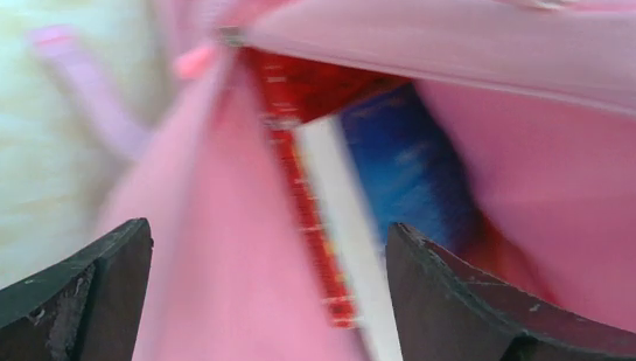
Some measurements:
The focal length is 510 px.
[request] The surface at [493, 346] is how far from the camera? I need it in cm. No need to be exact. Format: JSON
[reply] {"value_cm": 8}
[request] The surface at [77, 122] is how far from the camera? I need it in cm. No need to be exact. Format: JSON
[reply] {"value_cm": 30}
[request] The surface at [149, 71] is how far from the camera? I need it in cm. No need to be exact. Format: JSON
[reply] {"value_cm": 34}
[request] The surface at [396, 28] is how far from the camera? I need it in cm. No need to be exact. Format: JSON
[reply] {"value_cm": 17}
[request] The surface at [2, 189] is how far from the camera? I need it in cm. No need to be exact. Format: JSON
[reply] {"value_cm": 26}
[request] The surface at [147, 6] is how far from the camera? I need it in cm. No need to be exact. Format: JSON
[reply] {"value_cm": 35}
